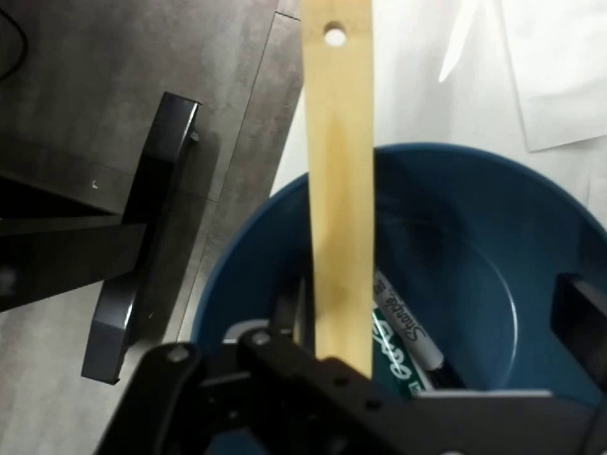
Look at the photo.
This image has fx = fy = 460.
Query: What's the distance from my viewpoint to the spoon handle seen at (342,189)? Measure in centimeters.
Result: The depth is 15.7 centimeters.
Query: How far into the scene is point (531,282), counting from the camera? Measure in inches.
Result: Maybe 8.2 inches.
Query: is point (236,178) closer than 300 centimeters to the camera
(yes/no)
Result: yes
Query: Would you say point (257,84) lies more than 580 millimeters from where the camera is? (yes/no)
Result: yes
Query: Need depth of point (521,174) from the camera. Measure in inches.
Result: Around 6.6 inches.
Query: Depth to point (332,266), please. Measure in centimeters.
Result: I'd estimate 16.0 centimeters.
